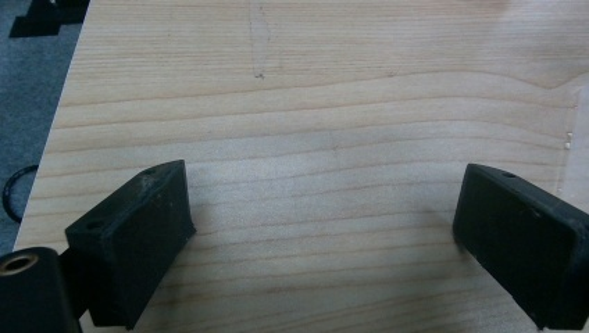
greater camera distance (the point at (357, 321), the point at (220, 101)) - The point at (220, 101).
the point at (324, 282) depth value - 92 mm.
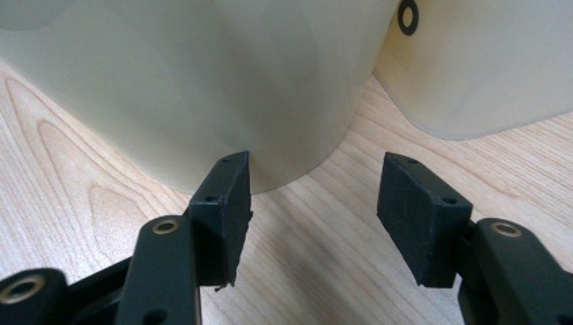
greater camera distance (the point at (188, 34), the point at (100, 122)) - The point at (100, 122).
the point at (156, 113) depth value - 87 mm.
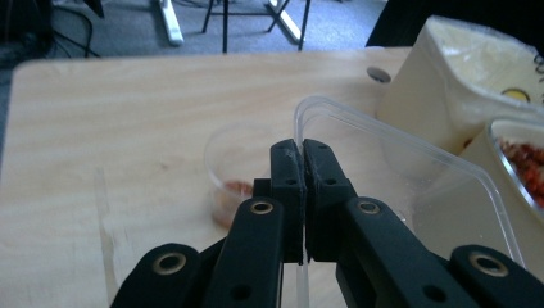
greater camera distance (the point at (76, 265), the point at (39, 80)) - The point at (39, 80).
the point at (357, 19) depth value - 2180 mm.
